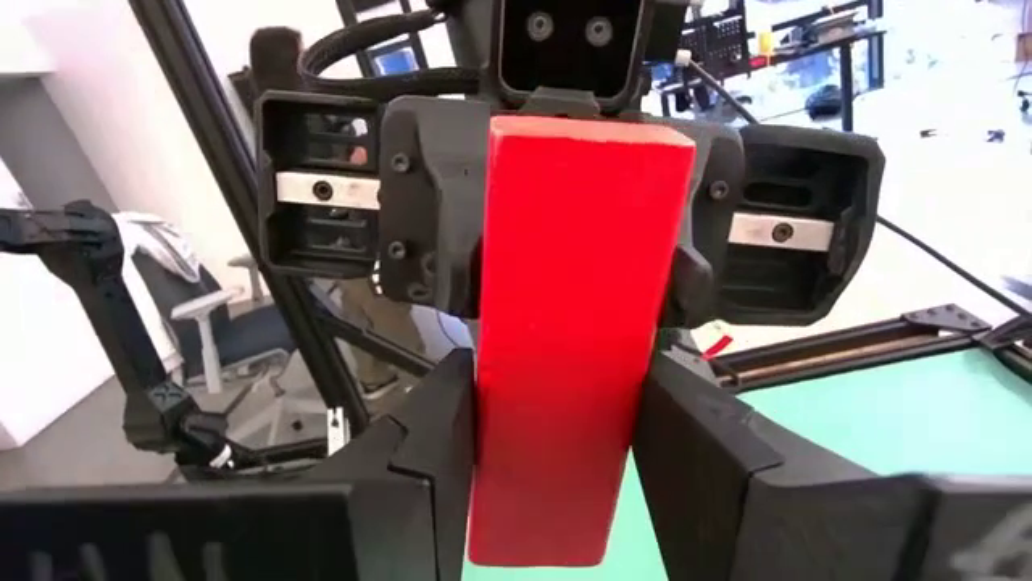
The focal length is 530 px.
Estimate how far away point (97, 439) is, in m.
2.880
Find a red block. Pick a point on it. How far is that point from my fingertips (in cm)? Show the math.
Where the fingertips would meet: pixel (564, 379), depth ≈ 10.9 cm
Red block: pixel (586, 176), depth ≈ 7.1 cm
Forward = object depth - fingertip depth = 7.1 - 10.9 = -3.8 cm
Right of the fingertips ≈ -0.1 cm
Down from the fingertips ≈ -3.4 cm
Distance = sqrt(forward^2 + right^2 + down^2) = sqrt((-3.8)^2 + (-0.1)^2 + (-3.4)^2) = 5.1 cm
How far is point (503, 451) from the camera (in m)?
0.093
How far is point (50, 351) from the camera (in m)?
3.262
